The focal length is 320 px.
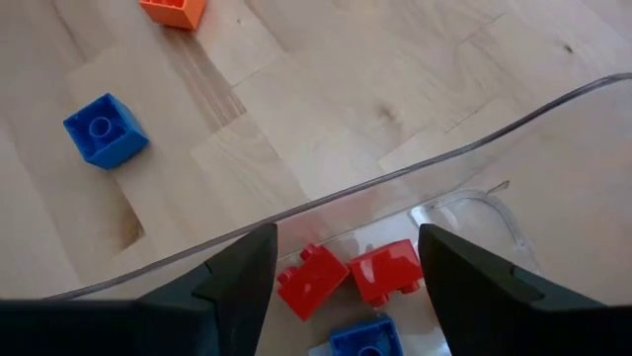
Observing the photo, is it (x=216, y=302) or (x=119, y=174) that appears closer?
(x=216, y=302)

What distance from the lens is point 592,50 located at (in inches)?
8.38

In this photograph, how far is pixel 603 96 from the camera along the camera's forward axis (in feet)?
0.673

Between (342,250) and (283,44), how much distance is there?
0.145 m

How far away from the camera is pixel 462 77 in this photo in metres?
0.212

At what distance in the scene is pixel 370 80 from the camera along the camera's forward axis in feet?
0.701

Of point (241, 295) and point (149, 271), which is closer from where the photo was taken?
point (241, 295)

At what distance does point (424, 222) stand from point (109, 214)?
0.194 m

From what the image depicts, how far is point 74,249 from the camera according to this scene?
0.639 feet

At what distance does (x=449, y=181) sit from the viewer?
196 millimetres

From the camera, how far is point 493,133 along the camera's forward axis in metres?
0.202

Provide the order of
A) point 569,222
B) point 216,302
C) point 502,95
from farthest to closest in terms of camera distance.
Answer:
point 502,95 → point 569,222 → point 216,302

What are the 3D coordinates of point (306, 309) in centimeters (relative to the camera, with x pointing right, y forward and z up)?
(-0.5, 15.5, -6.3)

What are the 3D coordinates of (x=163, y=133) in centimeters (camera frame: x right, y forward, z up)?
(-10.2, 21.0, 3.1)

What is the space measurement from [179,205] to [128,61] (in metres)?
0.113

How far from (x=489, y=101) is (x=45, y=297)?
0.983 feet

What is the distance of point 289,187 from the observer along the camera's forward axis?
199mm
